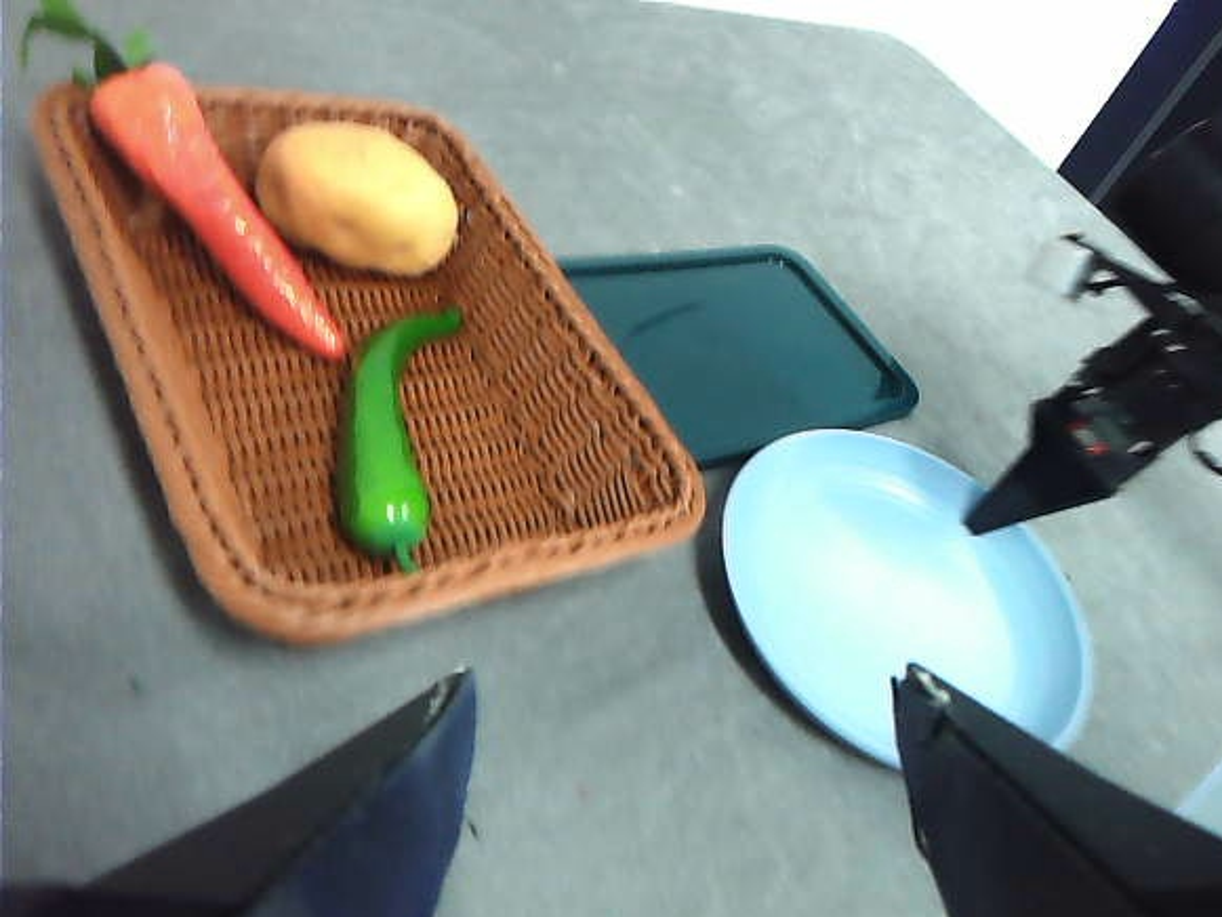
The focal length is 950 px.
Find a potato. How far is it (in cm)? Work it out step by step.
Location: (360, 194)
Opposite edges: (331, 260), (388, 131)
Span in pixels = sqrt((388 - 331)^2 + (260 - 131)^2) = 141 px
Physical span ≈ 6.7 cm
Depth = focal length * physical span / span in pixels = 950 * 6.7 / 141 = 45.1 cm
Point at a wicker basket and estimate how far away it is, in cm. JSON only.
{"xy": [634, 451], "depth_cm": 41.6}
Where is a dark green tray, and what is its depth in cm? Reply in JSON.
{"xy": [726, 339], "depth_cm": 58.9}
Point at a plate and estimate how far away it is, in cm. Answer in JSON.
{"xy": [884, 579], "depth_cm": 50.9}
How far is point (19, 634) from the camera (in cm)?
31.6
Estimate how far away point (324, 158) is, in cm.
43.3
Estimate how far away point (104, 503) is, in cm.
35.8
